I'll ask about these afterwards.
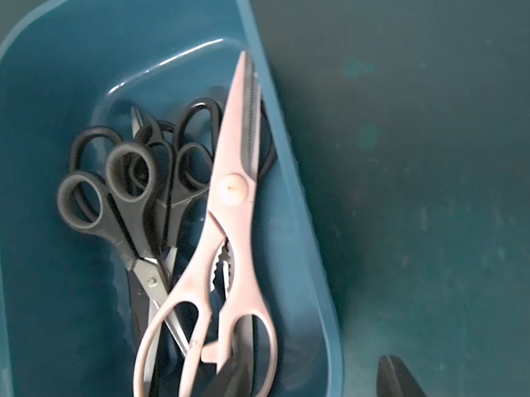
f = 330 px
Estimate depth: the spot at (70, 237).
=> 21.7 cm
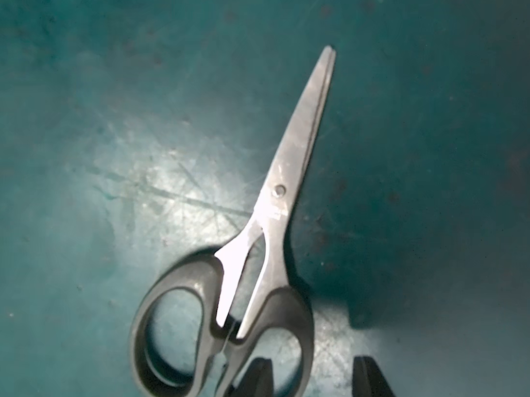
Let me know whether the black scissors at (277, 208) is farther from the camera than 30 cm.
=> no
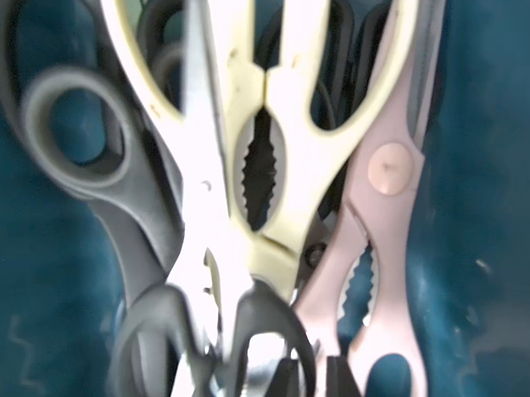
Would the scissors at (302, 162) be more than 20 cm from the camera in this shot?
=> no
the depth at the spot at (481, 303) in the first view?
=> 16.6 cm
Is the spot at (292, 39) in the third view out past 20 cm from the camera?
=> no
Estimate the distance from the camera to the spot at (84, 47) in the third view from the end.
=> 22.4 cm
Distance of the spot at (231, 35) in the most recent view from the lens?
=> 8.8 cm
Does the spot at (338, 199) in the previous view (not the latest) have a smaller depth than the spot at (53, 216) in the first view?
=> yes
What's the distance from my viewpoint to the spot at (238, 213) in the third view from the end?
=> 19.1 cm
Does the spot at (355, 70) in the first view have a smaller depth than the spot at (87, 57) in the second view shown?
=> no
